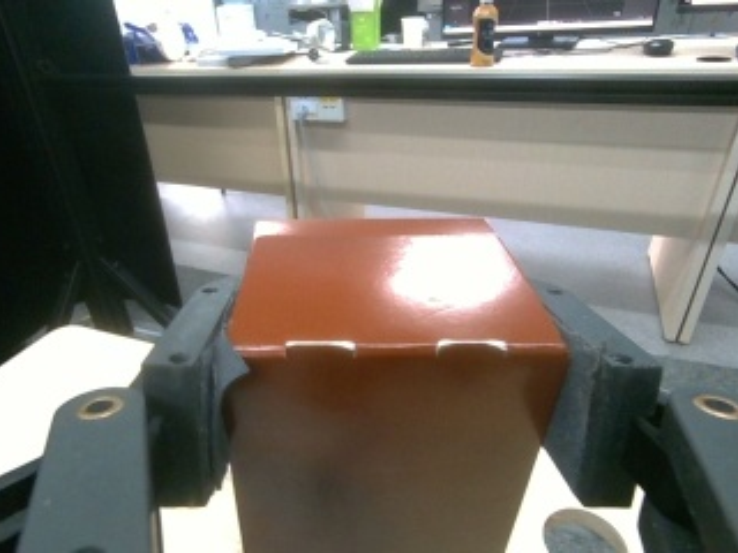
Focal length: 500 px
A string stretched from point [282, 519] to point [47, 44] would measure 1.4 metres.
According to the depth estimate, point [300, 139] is 1.5 metres from the camera.
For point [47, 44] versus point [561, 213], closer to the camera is point [47, 44].
